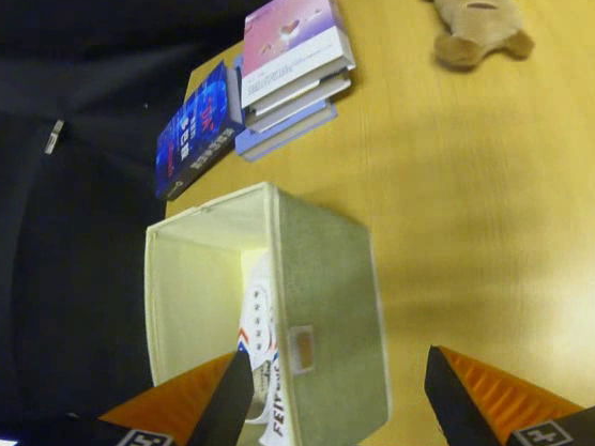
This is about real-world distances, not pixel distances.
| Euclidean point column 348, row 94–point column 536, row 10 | 30.9 cm |
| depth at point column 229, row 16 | 66.8 cm |
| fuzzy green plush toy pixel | not visible |
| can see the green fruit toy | no |
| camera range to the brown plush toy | 28.9 cm |
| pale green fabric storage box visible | yes |
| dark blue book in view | yes |
